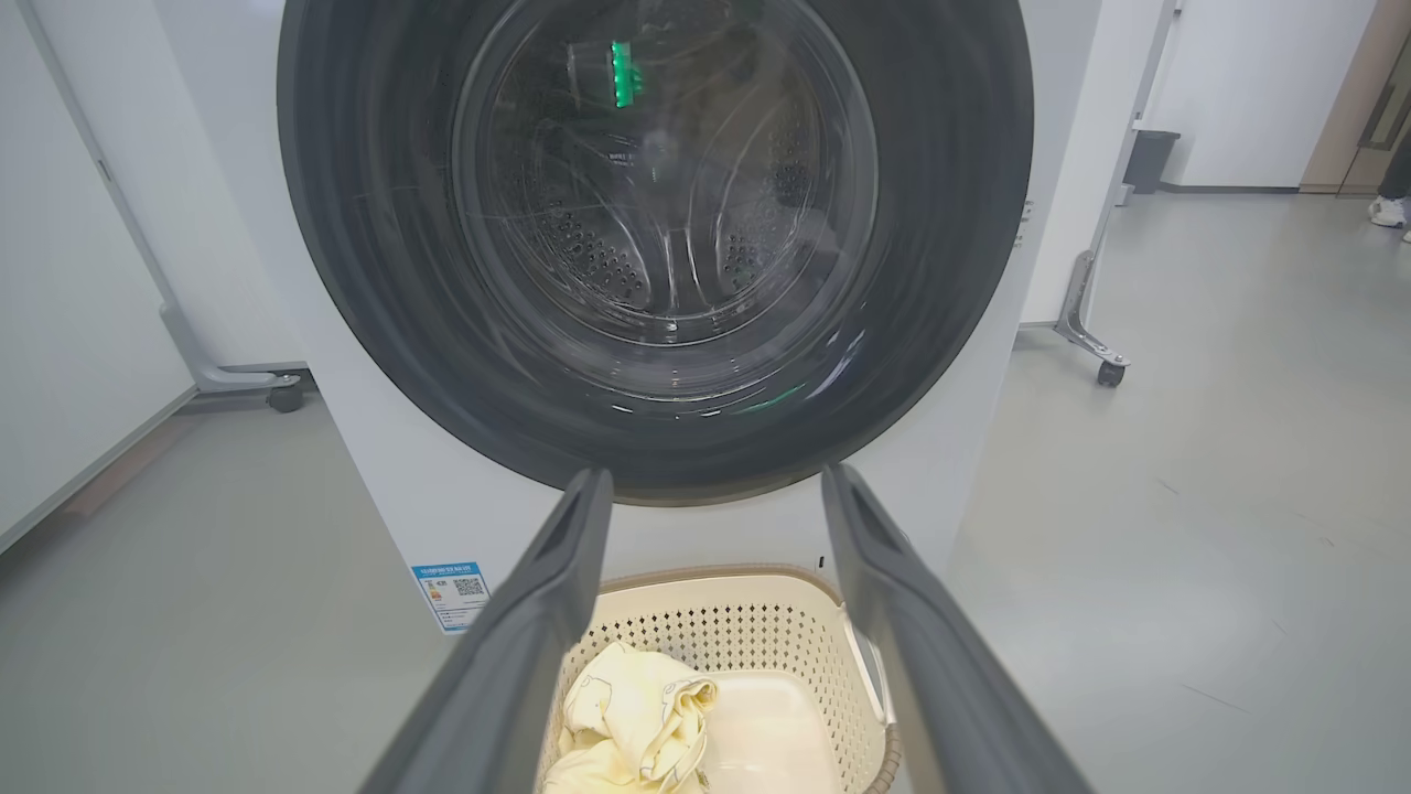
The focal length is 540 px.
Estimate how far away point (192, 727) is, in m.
0.556
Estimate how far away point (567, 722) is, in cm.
46.4
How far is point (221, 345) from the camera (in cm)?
108.6
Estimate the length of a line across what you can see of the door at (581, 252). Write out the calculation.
Actual span ~ 48.4 cm
Endpoints: (310, 252), (1010, 252)
Apparent span = 1010 - 310 = 700 px
